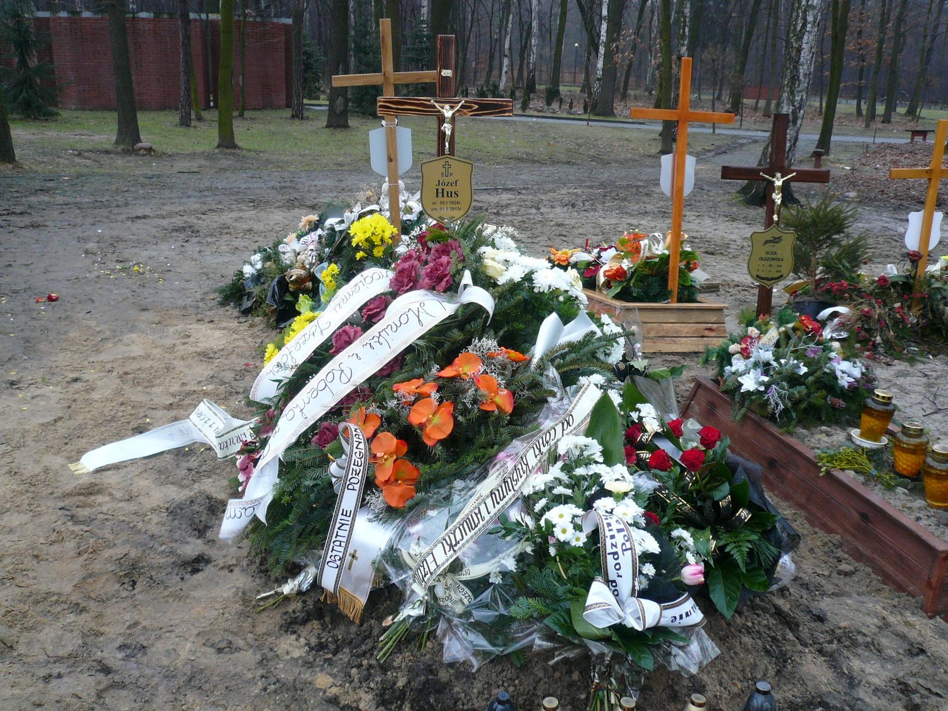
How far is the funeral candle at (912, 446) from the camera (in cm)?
286.0
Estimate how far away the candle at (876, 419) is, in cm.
315.0
